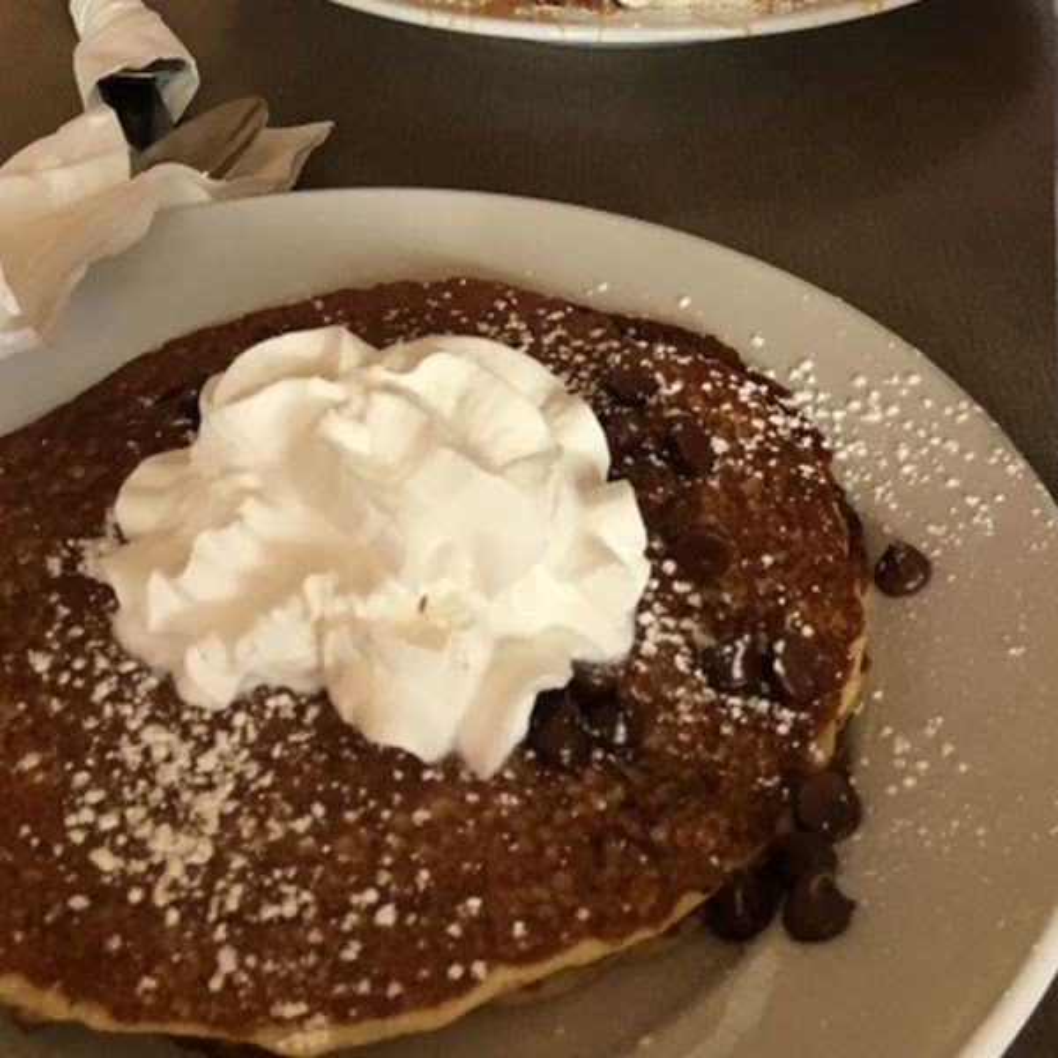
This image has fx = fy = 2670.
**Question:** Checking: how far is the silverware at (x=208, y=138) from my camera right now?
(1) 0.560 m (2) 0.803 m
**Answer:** (1)

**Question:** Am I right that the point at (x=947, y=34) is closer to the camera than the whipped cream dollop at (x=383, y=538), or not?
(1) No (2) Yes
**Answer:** (1)

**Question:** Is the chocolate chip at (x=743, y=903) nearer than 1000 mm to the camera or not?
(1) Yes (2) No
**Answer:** (1)

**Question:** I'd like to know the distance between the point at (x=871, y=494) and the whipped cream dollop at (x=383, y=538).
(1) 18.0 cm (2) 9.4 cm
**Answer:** (2)

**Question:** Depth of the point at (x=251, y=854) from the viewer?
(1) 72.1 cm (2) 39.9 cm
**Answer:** (2)

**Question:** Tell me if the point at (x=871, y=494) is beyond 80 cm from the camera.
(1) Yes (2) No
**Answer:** (2)

